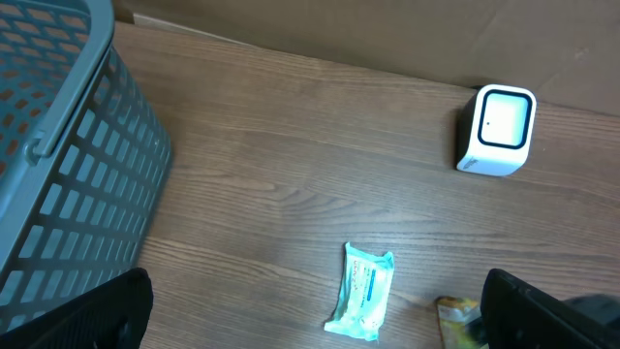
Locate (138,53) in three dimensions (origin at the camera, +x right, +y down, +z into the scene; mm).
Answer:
(-330, -232, 591)

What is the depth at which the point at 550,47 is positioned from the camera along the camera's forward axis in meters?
0.46

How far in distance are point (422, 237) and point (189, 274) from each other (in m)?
0.36

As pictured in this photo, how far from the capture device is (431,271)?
1.562 feet

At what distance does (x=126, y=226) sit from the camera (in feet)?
1.31

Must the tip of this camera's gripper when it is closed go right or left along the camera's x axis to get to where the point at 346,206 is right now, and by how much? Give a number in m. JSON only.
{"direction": "right", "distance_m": 0.056}

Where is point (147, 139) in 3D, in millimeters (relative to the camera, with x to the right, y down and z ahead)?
(-214, -48, 409)

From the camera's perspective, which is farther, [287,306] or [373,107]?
[373,107]

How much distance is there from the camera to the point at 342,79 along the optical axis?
576mm

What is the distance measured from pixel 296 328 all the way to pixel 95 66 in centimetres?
39.8

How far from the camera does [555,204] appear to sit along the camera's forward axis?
20.02 inches

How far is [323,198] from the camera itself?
510 mm

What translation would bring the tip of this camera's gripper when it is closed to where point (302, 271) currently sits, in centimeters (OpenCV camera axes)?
(-1.3, 11.1, 38.0)

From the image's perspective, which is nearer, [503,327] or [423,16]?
[503,327]

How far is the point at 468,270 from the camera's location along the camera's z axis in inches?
18.78

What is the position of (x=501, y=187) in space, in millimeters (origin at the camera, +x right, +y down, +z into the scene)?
(313, 19, 516)

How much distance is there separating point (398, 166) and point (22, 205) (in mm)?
466

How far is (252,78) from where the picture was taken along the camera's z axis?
1.891 ft

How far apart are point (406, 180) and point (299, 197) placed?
0.582 ft

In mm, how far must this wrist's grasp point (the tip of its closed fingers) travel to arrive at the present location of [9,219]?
246

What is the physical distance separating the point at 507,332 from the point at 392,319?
16.59 inches

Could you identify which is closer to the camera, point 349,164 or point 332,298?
point 332,298

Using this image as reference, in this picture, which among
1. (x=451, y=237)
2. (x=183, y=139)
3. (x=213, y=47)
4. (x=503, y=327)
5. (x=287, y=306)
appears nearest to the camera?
(x=503, y=327)

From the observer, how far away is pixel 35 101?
0.52 m

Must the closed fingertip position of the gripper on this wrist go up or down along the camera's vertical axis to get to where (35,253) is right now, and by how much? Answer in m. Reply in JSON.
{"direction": "down", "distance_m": 0.030}

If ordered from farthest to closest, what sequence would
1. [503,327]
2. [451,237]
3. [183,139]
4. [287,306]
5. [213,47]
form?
[213,47], [183,139], [451,237], [287,306], [503,327]

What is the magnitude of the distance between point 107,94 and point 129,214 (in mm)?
163
